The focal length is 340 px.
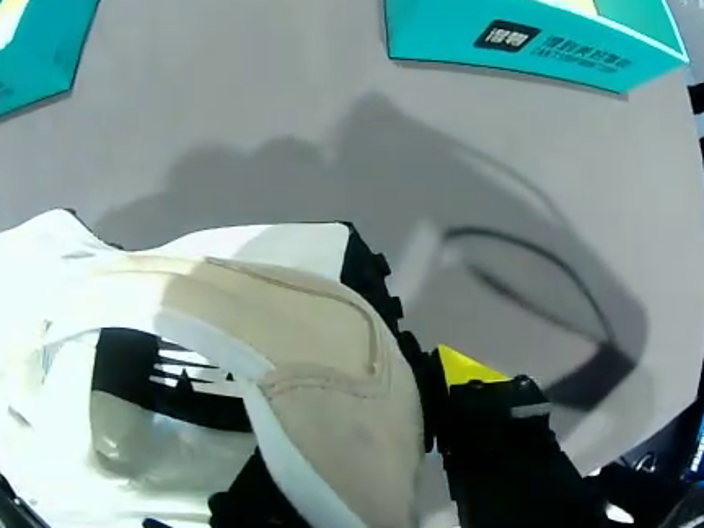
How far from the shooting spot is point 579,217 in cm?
35.3

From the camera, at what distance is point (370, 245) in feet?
1.099

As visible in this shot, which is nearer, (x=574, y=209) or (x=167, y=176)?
(x=167, y=176)

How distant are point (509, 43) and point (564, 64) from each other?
94mm

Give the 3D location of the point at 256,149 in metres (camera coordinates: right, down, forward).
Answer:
(-0.097, -0.110, 0.319)

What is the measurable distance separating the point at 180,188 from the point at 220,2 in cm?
22.6

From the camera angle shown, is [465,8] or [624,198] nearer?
[465,8]

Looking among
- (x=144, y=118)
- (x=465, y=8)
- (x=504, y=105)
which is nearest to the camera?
(x=465, y=8)

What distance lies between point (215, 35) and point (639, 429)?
85.0cm

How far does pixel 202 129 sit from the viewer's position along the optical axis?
0.313 metres

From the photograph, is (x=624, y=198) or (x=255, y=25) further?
(x=624, y=198)

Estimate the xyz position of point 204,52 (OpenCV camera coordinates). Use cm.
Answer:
(-17.4, -22.2, 30.6)

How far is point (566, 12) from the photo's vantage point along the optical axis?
19.8cm

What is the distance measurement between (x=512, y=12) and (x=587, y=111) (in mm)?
219

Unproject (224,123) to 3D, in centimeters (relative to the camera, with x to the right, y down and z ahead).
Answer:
(-13.5, -13.7, 31.4)

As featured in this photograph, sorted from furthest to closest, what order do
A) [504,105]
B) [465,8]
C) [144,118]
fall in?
[504,105] > [144,118] > [465,8]

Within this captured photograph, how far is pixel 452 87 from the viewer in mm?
331

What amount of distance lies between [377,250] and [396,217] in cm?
3.7

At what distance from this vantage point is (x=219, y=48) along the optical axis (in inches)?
12.07

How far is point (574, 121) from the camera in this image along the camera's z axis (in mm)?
345

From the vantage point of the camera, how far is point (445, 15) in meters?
0.237

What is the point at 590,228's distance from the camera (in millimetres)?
356

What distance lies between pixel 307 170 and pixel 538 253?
268 mm
